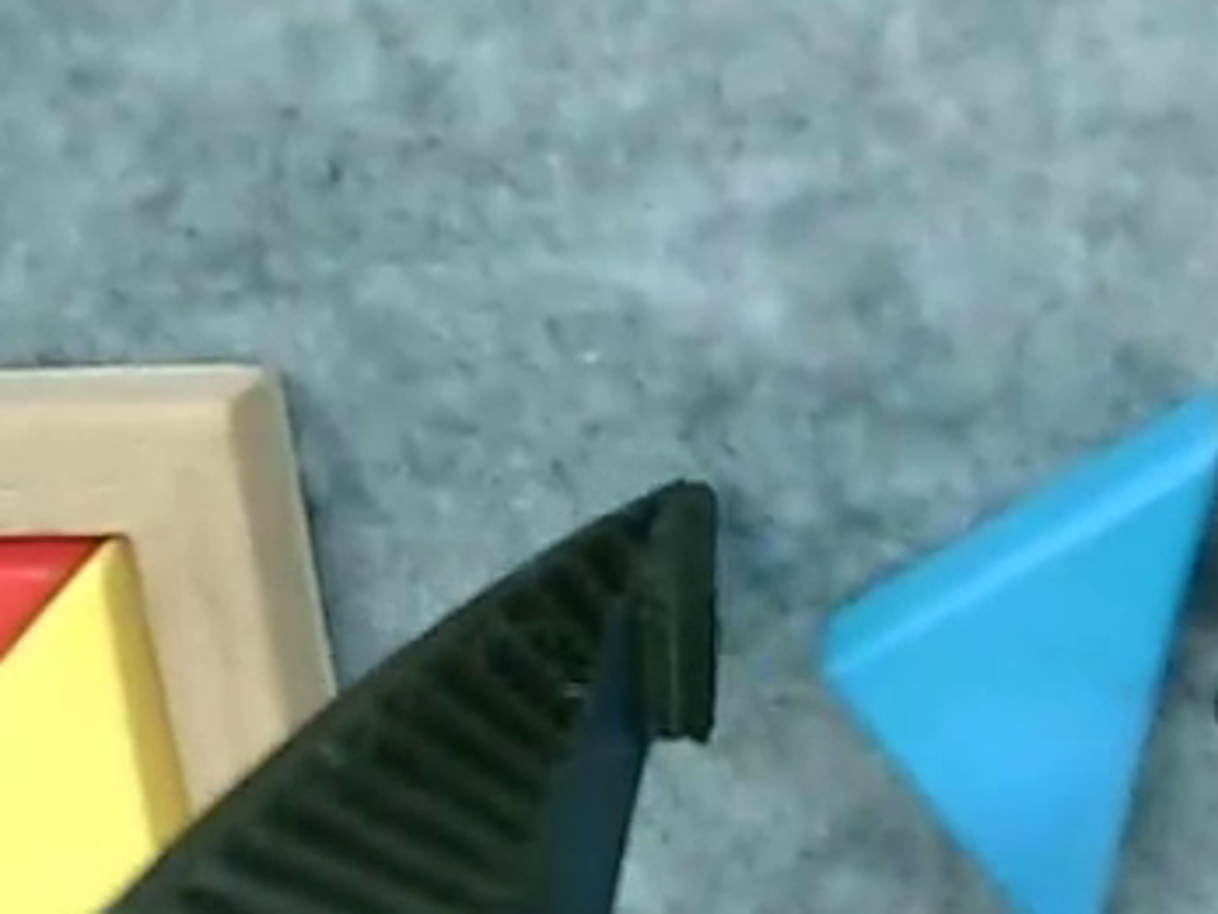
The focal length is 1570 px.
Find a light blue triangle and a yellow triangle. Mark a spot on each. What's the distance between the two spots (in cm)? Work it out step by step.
Light blue triangle: pixel (995, 663), depth ≈ 11.1 cm
Yellow triangle: pixel (40, 803), depth ≈ 12.3 cm
Offset across the image ≈ 7.4 cm
Depth offset = 12.3 - 11.1 = 1.2 cm
Straight-line distance = sqrt(offset across the image^2 + depth offset^2) = sqrt(7.4^2 + 1.2^2) = 7.5 cm
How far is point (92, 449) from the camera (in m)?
0.115
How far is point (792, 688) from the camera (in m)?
0.124
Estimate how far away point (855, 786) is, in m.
0.125
